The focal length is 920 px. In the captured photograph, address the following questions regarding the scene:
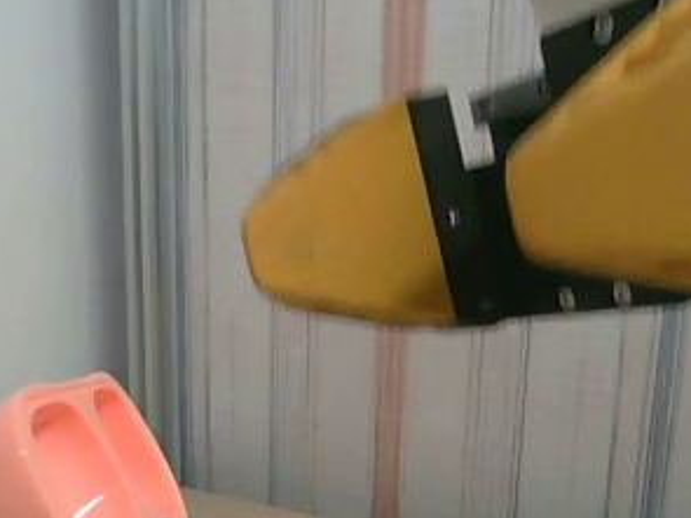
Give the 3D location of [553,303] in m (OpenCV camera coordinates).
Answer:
(0.051, 0.011, 0.232)

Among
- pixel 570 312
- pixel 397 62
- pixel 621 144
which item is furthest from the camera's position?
pixel 397 62

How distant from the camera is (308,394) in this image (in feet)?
2.87

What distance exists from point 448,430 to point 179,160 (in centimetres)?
36.6

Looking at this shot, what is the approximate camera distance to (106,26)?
3.078 feet

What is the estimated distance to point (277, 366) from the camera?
0.89 meters

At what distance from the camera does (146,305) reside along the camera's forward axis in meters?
0.92

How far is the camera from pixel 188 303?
3.017 ft

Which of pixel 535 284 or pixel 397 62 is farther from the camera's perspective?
pixel 397 62

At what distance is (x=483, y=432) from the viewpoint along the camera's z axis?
809 millimetres

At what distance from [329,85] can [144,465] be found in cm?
75.7

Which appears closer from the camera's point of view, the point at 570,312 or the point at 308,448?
the point at 570,312

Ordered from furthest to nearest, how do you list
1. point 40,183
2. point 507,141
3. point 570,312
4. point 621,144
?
point 40,183, point 507,141, point 570,312, point 621,144

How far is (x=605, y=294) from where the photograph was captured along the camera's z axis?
0.715ft

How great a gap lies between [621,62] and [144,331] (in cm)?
81.2

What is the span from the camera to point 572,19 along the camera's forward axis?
222mm

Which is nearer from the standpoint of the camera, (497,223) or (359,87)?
(497,223)

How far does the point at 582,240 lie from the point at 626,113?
0.02m

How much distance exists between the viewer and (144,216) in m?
0.91

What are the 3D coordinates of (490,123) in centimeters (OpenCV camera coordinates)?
(3.8, -3.5, 25.3)

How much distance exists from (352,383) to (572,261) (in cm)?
72.1

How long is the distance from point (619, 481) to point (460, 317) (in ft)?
1.91

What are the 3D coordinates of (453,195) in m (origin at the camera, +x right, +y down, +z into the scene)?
(0.027, -0.016, 0.247)
